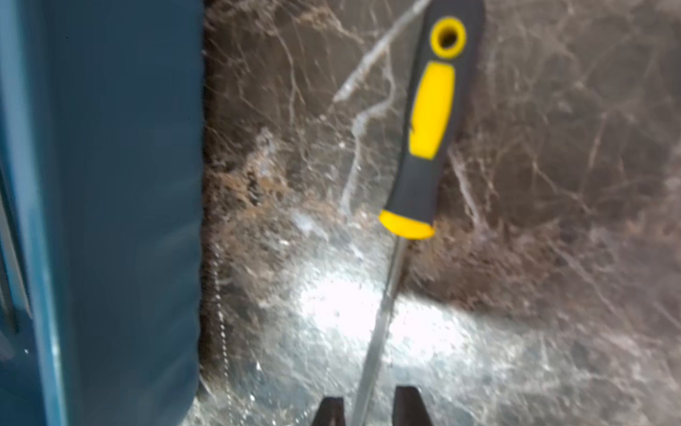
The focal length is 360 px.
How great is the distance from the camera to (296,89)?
4.66 inches

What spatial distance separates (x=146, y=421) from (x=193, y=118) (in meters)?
0.09

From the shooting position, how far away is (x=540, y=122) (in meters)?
0.10

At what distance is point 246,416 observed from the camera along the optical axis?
6.35 inches

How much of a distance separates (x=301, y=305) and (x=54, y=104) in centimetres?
9.4

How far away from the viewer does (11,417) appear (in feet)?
0.56

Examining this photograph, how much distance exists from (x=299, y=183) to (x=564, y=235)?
84 millimetres

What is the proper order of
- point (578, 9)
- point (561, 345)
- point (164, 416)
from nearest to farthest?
point (578, 9) < point (561, 345) < point (164, 416)

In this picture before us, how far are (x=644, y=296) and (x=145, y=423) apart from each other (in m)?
0.15

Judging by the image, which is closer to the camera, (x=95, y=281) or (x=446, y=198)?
(x=95, y=281)

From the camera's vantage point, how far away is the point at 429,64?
0.09 meters

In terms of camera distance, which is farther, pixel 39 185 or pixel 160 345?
pixel 160 345

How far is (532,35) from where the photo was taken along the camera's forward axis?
94 mm

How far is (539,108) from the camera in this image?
0.319 feet

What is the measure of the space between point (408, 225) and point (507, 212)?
0.03 m

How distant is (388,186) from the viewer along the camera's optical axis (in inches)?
4.57

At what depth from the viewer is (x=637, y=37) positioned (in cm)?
8.6

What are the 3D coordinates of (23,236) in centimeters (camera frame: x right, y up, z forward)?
(-6.1, -0.4, 7.2)

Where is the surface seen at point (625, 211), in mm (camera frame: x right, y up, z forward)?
(79, 0, 96)

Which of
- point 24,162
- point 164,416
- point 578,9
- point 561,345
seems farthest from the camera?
point 164,416

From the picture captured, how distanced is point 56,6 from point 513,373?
0.14m

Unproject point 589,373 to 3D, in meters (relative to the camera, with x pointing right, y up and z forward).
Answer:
(0.078, -0.047, 0.109)
